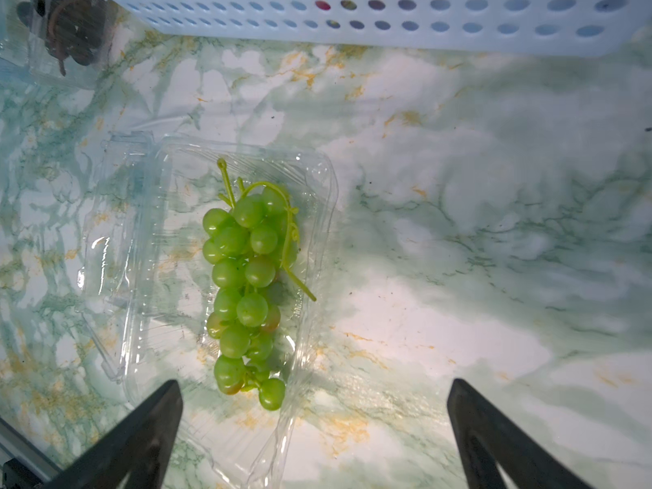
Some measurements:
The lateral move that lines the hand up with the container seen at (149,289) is 0.151 m left.
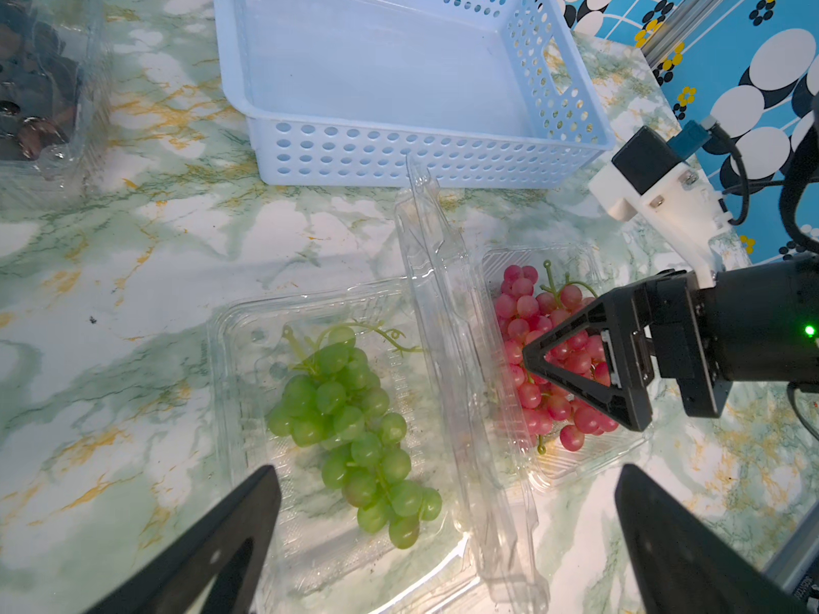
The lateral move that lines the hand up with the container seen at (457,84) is 0.019 m right.
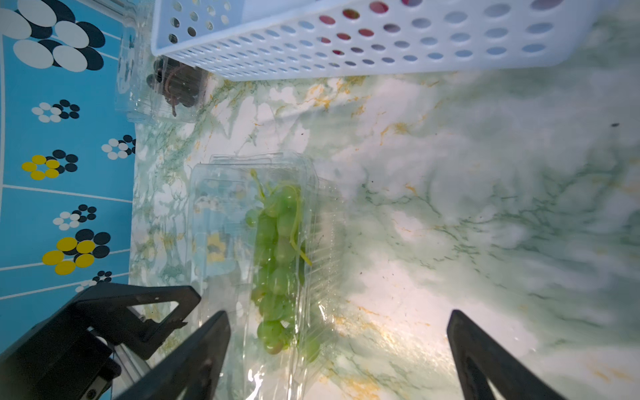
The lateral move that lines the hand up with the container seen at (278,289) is 0.043 m left.
